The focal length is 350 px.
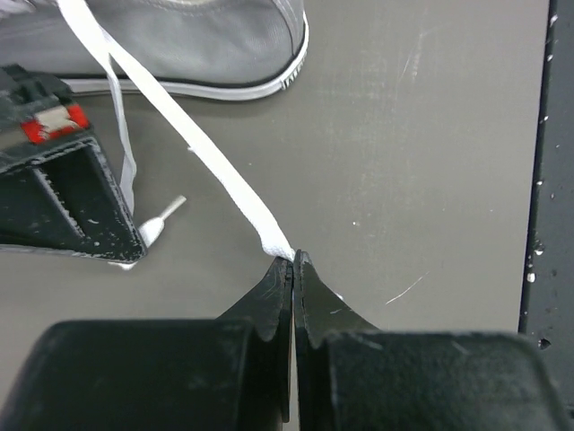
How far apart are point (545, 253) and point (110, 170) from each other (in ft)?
0.783

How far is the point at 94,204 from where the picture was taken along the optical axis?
0.160 metres

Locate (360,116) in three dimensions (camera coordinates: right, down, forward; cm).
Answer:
(4.1, -5.9, 20.7)

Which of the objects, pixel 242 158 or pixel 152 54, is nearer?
pixel 152 54

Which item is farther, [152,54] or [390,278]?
[390,278]

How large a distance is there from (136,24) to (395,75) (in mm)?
142

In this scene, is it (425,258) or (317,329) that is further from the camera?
(425,258)

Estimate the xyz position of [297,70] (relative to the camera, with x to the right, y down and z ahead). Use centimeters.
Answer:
(0.3, -8.1, 19.4)

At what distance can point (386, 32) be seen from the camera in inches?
8.05

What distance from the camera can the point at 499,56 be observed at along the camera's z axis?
0.663ft

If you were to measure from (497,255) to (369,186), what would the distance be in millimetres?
86

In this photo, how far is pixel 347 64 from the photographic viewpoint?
206mm

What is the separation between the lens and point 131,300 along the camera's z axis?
21.8 centimetres

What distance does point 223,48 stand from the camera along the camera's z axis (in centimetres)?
16.8

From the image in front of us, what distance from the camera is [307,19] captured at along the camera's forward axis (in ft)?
0.677

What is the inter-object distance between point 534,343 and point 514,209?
0.265 feet

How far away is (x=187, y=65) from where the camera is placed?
0.576 feet

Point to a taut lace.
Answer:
(207, 162)
